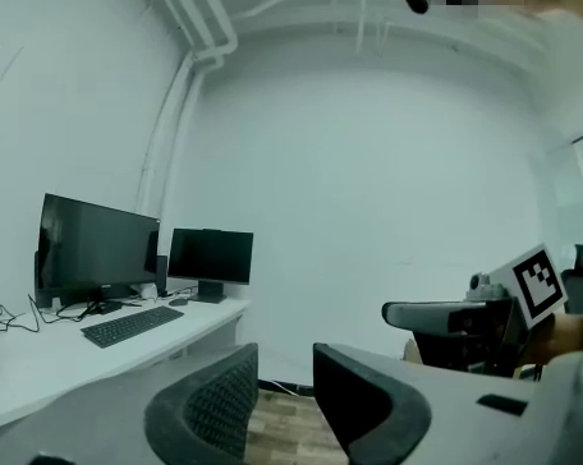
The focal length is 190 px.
Depth of the spot at pixel (113,314) from the viewer in metres? Reply in plain English. The spot at pixel (113,314) appears at a camera distance of 0.59 m.
Give an estimate of the distance between the spot at pixel (262,208) and the spot at pixel (306,311). Answer in metres. Reply in plain English. The distance separating the spot at pixel (262,208) and the spot at pixel (306,311) is roughly 0.79 m.
What distance is the spot at pixel (292,300) from the camera at in metres? Reply in plain English. The spot at pixel (292,300) is at a depth of 1.27 m.
Between the spot at pixel (325,166) and the spot at pixel (289,404), what's the distance in metres? Reply in plain English. A straight line from the spot at pixel (325,166) to the spot at pixel (289,404) would be 1.75 m long.
Let me know the depth of the spot at pixel (262,208). Answer in metres. Reply in plain English. The camera sees the spot at pixel (262,208) at a depth of 1.40 m.
I want to know how far the spot at pixel (292,300) is from the spot at pixel (324,251). Answer in metres. Reply in plain English. A straight line from the spot at pixel (292,300) to the spot at pixel (324,251) would be 0.41 m long.
